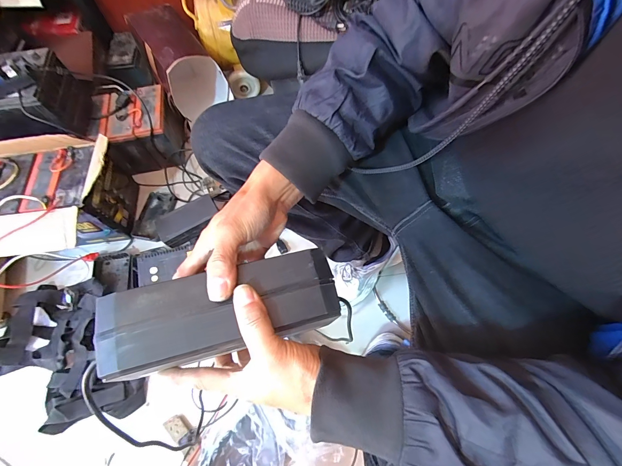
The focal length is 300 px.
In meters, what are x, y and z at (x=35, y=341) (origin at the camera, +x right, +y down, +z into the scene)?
(-0.685, 0.270, 0.752)

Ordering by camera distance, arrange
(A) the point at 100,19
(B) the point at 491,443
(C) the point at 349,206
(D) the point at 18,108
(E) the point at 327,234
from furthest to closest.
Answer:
(A) the point at 100,19
(D) the point at 18,108
(E) the point at 327,234
(C) the point at 349,206
(B) the point at 491,443

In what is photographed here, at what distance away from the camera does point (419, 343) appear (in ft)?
1.112

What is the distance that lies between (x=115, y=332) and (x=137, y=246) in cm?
70.6

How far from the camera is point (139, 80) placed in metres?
1.041

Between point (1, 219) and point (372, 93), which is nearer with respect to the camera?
point (372, 93)

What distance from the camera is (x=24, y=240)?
2.210 ft

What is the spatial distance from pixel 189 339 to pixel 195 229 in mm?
618

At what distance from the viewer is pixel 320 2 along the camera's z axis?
2.120 ft

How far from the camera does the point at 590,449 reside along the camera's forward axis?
20.0 cm

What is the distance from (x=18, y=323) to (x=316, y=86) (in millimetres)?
912

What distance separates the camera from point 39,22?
3.026 ft

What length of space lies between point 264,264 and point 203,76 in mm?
1130

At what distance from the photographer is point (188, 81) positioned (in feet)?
3.653

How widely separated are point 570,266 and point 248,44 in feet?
2.606

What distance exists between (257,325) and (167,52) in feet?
2.770

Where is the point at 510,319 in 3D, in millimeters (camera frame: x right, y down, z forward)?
(205, 89, 310)

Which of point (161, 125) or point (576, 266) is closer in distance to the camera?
point (576, 266)

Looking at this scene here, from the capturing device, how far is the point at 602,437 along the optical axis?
0.199 m

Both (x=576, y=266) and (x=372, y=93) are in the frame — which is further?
(x=372, y=93)

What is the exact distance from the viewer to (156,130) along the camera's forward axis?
0.829 meters

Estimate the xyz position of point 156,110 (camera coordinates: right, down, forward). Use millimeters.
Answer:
(-431, -340, 842)

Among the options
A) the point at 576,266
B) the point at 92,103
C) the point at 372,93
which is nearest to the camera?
the point at 576,266
